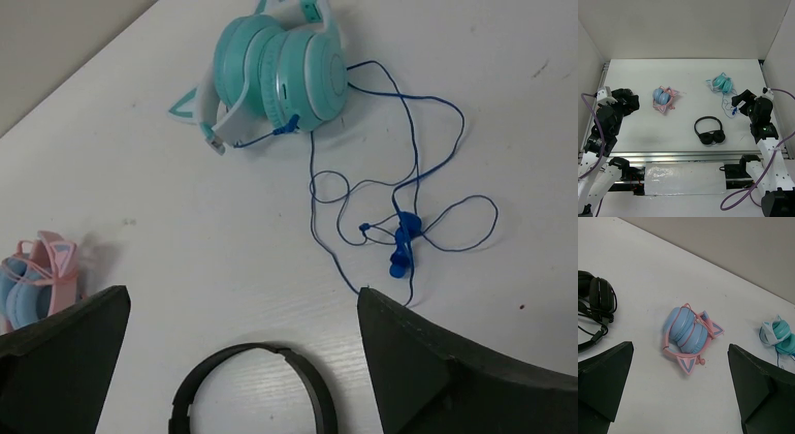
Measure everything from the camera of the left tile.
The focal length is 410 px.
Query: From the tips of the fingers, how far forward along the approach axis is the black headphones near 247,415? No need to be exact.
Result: 3 centimetres
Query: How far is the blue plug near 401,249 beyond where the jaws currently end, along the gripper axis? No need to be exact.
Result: 11 centimetres
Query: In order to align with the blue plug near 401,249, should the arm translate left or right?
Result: right
